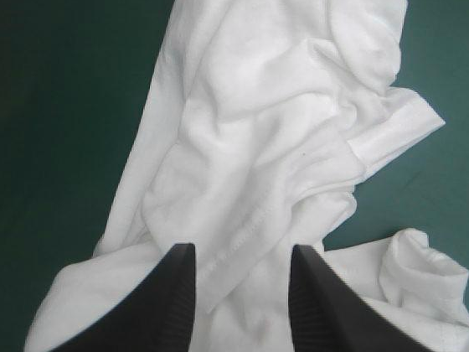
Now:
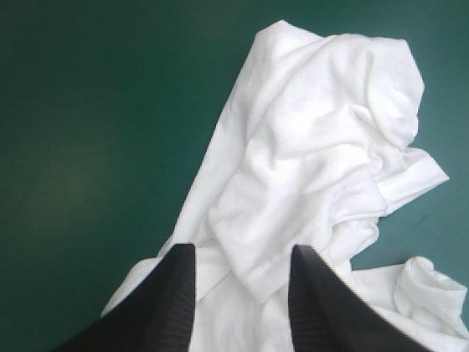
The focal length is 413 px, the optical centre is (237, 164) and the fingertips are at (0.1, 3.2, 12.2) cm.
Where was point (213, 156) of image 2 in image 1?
[149, 123]
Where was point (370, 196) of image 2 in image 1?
[341, 160]
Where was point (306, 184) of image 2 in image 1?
[258, 153]
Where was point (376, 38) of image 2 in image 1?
out of view
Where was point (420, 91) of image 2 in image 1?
[403, 10]
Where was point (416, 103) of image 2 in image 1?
[398, 27]
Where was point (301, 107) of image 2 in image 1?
[246, 50]
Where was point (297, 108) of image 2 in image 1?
[240, 52]
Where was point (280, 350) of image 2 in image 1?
out of view
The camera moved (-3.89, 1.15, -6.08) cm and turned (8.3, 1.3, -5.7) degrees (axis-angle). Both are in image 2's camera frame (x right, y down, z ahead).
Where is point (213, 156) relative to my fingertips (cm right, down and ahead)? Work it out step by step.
In image 1: (149, 123)
Lens distortion: small
Without the rotation = (149, 123) rotated by (-8.3, -1.3, 5.7) degrees = (141, 174)
Disparity in x = 141 - 213 = -72 px
Pixels from centre = 141 - 237 = -96 px
Depth = (focal length * move right - pixels from centre * move ahead) / disparity = (413 * (-3.89) - (-96) * (-6.08)) / (-72) = (-1606.57 - 583.68) / (-72) = -2190.25 / (-72) = 30.4 cm
Right of the camera = (x - centre x) * depth / focal length = (213 - 237) * 30.4 / 413 = -1.8 cm
Down from the camera = (y - centre y) * depth / focal length = (156 - 164) * 30.4 / 413 = -0.6 cm
Offset = (right, down, depth) - fingertips = (-1.8, -0.6, 30.4) - (0.1, 3.2, 12.2) = (-1.9, -3.8, 18.2) cm
Is that point where the fingertips would close? no
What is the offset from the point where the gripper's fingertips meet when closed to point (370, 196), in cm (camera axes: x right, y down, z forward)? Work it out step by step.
In image 1: (341, 160)
Lens distortion: small
Without the rotation = (341, 160) rotated by (-8.3, -1.3, 5.7) degrees = (329, 230)
Disparity in x = 329 - 370 = -41 px
Pixels from centre = 329 - 237 = 92 px
Depth = (focal length * move right - pixels from centre * move ahead) / disparity = (413 * (-3.89) - 92 * (-6.08)) / (-41) = (-1606.57 - (-559.36)) / (-41) = -1047.21 / (-41) = 25.5 cm
Right of the camera = (x - centre x) * depth / focal length = (370 - 237) * 25.5 / 413 = 8.2 cm
Down from the camera = (y - centre y) * depth / focal length = (196 - 164) * 25.5 / 413 = 2.0 cm
Offset = (right, down, depth) - fingertips = (8.2, 2.0, 25.5) - (0.1, 3.2, 12.2) = (8.1, -1.2, 13.3) cm
Is that point where the fingertips would close? no
